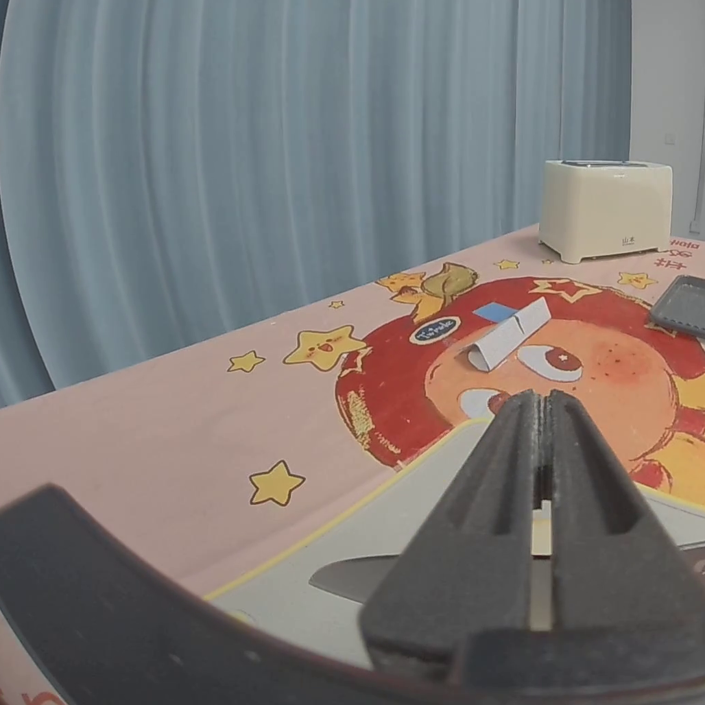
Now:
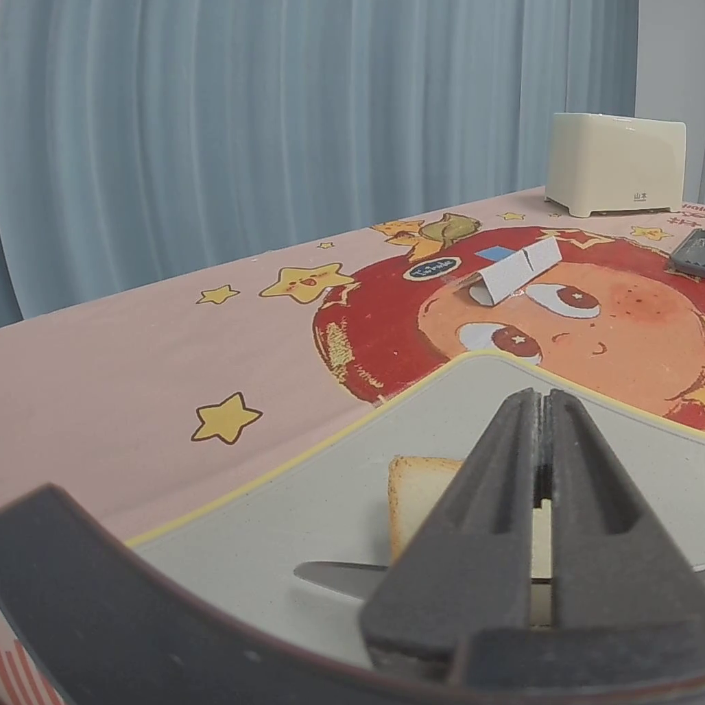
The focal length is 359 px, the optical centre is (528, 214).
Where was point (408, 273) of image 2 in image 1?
[413, 336]
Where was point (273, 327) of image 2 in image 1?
[301, 396]
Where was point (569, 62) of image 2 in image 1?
[563, 86]
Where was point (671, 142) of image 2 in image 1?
[658, 187]
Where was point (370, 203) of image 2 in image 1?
[373, 239]
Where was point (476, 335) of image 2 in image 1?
[475, 401]
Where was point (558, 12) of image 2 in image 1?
[551, 37]
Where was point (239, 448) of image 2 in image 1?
[291, 510]
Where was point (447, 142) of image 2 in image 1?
[445, 173]
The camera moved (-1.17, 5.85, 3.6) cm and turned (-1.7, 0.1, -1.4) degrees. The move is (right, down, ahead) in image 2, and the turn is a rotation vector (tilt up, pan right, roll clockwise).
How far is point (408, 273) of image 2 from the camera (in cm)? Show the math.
Same point in image 1: (413, 336)
Lens distortion: too large to triangulate
Depth ≈ 32.0 cm
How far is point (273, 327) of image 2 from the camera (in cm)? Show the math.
Same point in image 1: (301, 396)
Lens distortion: too large to triangulate
Depth ≈ 21.1 cm
